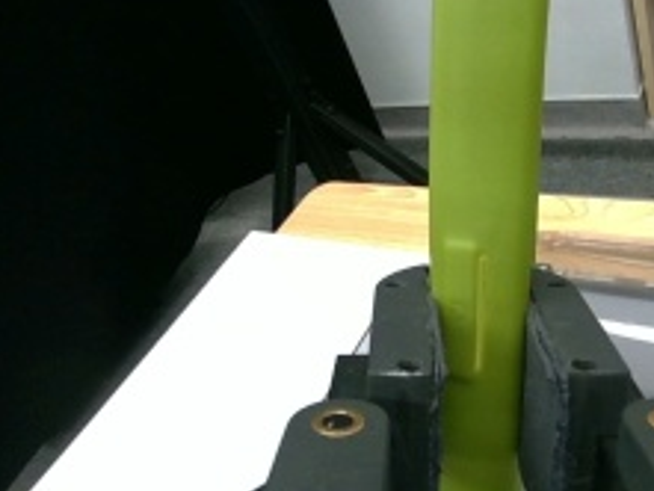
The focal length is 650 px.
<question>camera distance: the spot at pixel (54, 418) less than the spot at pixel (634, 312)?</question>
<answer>no</answer>
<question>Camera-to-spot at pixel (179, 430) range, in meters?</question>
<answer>0.48 meters</answer>
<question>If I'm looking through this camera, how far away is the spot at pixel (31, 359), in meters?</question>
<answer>1.39 meters</answer>
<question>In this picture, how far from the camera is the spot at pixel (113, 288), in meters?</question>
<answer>1.51 meters</answer>
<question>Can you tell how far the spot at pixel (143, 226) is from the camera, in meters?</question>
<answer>1.54 meters</answer>
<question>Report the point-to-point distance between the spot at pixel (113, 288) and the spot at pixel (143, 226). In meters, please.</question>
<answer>0.15 meters</answer>
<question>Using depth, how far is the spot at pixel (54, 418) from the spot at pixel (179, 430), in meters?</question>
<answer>1.10 meters</answer>
